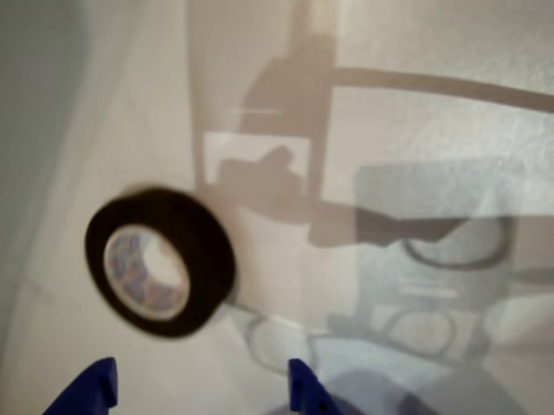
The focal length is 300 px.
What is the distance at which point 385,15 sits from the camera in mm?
84

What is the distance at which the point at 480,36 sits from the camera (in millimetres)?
78

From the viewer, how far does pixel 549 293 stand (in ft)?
0.316

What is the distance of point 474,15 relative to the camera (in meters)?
0.077

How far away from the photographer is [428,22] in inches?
3.20

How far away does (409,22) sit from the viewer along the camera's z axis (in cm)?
8.3

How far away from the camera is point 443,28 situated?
80mm
